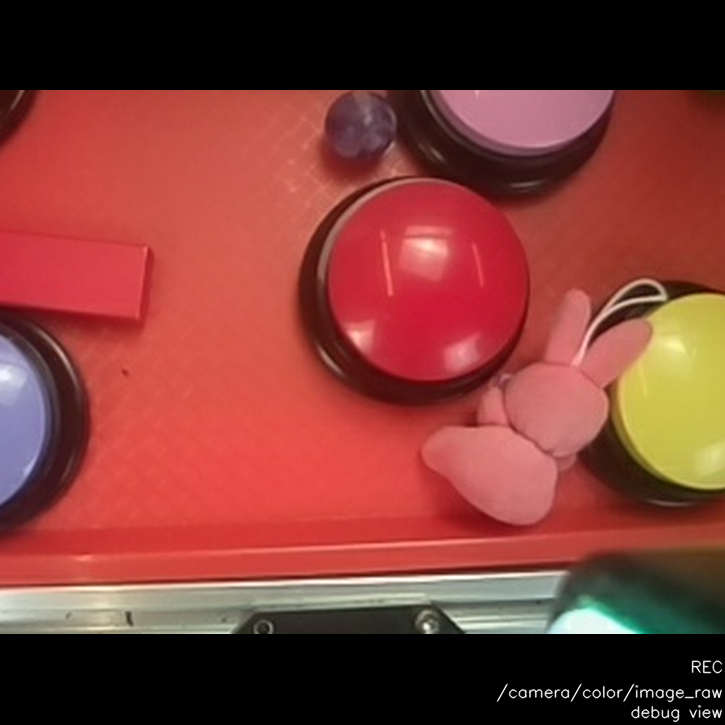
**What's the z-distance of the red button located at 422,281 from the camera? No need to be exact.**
272 mm, roughly.

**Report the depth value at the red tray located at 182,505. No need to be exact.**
I'd say 284 mm.

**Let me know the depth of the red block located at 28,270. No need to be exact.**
Approximately 267 mm.

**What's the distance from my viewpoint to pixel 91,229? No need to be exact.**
Depth: 289 mm.

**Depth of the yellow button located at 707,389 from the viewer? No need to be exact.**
Estimated at 281 mm.

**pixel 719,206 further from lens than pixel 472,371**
yes

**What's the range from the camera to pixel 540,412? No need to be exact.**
The camera is 278 mm from pixel 540,412.

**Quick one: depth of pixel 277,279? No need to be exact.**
Pixel 277,279 sits about 297 mm away.

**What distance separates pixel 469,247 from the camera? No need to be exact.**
Maybe 275 mm.

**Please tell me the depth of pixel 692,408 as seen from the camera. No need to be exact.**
Depth: 280 mm.

